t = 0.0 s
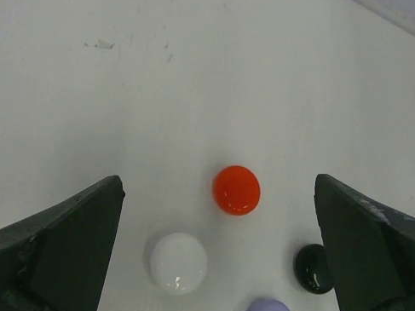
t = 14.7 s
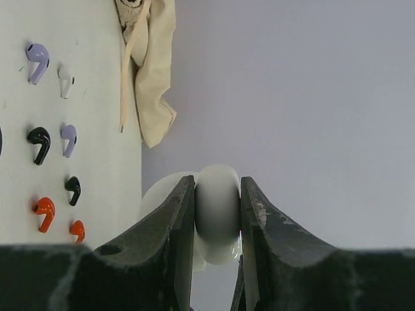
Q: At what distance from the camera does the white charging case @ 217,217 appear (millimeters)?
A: 138 millimetres
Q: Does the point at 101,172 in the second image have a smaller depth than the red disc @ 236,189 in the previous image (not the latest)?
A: Nope
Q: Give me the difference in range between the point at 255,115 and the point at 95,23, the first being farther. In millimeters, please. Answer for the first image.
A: 54 millimetres
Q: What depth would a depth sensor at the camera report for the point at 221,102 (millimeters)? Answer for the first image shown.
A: 366 millimetres
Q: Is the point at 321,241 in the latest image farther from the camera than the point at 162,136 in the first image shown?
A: Nope
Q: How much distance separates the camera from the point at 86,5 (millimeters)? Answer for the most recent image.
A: 400 millimetres
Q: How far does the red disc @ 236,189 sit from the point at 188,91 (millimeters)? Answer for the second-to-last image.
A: 116 millimetres
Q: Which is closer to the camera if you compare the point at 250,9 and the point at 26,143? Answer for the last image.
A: The point at 26,143
